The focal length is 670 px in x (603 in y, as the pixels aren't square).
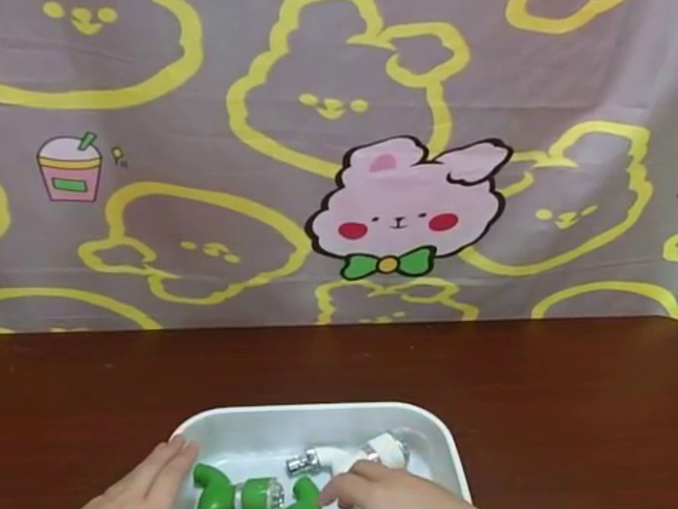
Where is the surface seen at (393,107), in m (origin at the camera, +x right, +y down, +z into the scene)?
(0.046, -0.138, 0.582)

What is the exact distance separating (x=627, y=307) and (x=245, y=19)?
1.970 feet

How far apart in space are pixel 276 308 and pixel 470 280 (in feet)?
0.717

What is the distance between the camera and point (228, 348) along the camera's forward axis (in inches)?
29.71

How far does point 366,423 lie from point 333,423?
0.031m

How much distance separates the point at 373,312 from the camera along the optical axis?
773 mm

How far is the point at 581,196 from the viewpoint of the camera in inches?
26.07

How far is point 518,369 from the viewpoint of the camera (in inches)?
29.62

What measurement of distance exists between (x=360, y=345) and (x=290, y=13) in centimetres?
41.3

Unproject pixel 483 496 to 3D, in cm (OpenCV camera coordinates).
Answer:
(13.1, 24.4, 60.3)

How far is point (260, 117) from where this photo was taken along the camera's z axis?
0.575 m

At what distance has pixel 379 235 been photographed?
682 millimetres

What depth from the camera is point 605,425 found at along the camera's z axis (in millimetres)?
683

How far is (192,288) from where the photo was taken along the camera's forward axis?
722mm

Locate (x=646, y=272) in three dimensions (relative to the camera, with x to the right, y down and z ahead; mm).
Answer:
(354, 24, 783)

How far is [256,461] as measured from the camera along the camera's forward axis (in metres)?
0.605

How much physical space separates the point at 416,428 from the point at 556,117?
1.110ft
